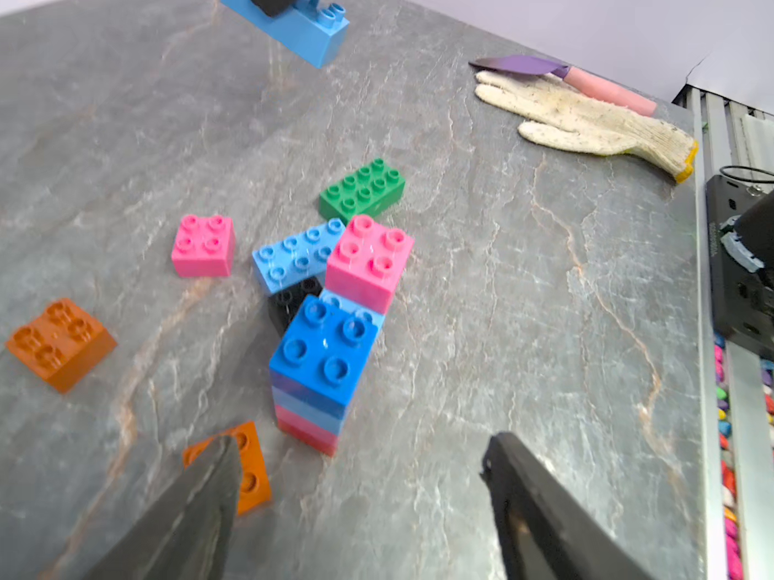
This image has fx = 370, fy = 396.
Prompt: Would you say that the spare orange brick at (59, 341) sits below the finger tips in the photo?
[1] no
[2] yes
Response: 1

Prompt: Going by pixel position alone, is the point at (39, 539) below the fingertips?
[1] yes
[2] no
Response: 1

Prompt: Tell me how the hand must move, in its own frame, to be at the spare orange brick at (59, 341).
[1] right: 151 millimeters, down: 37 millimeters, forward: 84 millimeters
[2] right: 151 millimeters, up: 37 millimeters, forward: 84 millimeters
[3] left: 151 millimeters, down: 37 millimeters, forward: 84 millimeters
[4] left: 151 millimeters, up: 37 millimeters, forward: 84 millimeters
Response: 3

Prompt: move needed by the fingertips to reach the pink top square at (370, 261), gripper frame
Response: Right: 6 millimeters, up: 7 millimeters, forward: 82 millimeters

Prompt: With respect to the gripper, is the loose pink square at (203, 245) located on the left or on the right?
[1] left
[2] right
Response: 1

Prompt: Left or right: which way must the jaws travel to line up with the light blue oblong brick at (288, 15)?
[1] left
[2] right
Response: 1

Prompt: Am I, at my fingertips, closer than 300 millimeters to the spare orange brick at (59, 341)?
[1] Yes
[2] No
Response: 1

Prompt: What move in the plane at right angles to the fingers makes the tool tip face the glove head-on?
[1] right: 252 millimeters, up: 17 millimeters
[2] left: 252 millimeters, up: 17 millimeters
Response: 1

